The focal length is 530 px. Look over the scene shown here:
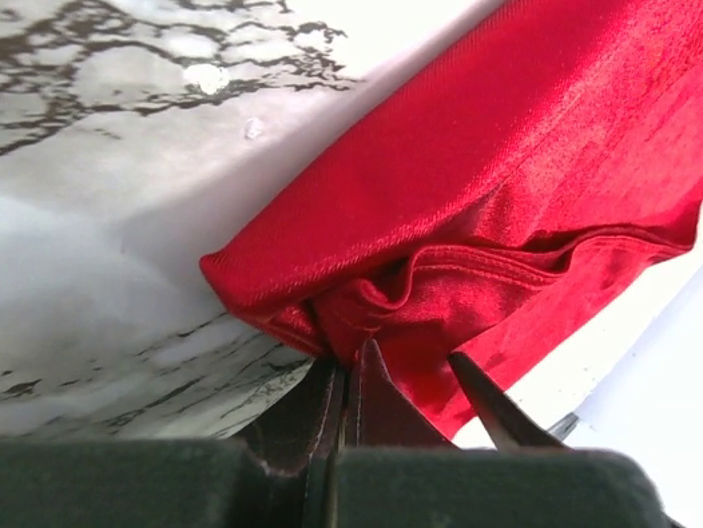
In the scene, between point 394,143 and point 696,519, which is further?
point 696,519

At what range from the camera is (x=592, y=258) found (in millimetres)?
223

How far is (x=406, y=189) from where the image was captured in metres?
0.104

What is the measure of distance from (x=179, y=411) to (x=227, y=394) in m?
0.013

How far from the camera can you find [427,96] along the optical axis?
4.03 inches

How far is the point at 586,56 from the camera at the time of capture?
10.5 centimetres

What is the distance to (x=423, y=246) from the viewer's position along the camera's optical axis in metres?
0.121

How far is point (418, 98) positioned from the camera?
0.102 meters

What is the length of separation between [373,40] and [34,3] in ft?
0.166

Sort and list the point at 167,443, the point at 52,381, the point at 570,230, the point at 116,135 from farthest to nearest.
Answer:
the point at 570,230 > the point at 52,381 > the point at 116,135 > the point at 167,443

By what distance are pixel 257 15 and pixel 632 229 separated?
20.6 centimetres

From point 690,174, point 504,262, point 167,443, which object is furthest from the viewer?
point 690,174

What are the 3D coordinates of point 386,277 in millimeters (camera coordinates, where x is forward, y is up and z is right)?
(121, -3, 8)

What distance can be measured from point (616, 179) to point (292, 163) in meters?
0.148

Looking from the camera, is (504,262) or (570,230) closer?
(504,262)

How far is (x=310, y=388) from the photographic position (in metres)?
0.102

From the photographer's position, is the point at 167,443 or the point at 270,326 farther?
the point at 270,326

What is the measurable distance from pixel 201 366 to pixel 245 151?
2.13 inches

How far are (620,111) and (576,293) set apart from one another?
3.81 inches

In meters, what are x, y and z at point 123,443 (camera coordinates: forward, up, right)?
(0.034, -0.012, -0.015)

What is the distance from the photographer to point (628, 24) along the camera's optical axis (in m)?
0.106

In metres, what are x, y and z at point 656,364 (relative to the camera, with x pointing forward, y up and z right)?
(0.594, -0.118, 0.360)

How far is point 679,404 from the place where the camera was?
58.1cm
